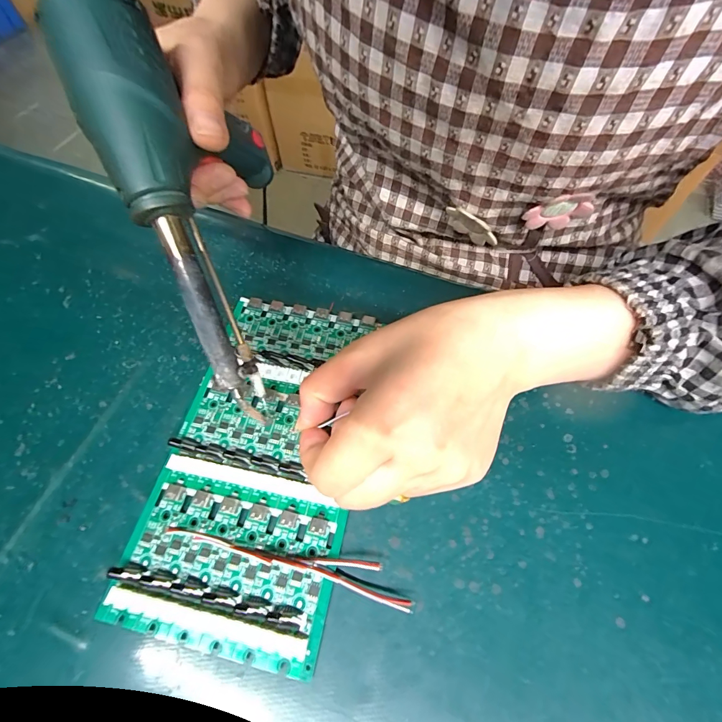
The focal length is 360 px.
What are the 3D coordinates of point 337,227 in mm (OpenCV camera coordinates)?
(-23, -130, 346)

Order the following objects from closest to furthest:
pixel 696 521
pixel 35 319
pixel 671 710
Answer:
pixel 671 710, pixel 696 521, pixel 35 319

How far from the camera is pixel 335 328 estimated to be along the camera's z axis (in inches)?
9.38

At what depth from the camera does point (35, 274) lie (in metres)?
0.27

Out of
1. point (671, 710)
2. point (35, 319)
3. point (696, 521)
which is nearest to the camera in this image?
point (671, 710)

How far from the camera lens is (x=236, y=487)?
0.633ft

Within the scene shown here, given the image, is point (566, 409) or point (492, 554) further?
point (566, 409)

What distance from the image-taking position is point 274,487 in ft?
0.62

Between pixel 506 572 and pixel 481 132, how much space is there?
219 millimetres

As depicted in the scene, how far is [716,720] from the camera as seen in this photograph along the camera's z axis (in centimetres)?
14.6

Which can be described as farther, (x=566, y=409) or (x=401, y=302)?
(x=401, y=302)

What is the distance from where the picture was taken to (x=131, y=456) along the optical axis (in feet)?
0.68

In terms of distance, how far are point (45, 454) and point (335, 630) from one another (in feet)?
0.63

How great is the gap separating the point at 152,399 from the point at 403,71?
229 millimetres

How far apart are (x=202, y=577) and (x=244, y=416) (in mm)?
83

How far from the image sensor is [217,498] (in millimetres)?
192

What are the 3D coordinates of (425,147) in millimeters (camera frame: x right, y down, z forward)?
(36, -120, 200)

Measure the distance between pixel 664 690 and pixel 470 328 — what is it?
174 mm

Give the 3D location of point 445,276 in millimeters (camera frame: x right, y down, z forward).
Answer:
(71, -70, 295)

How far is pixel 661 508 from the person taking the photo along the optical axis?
182 mm

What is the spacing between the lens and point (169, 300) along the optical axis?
0.26 metres

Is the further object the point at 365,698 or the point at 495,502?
the point at 495,502

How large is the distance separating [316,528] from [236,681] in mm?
70
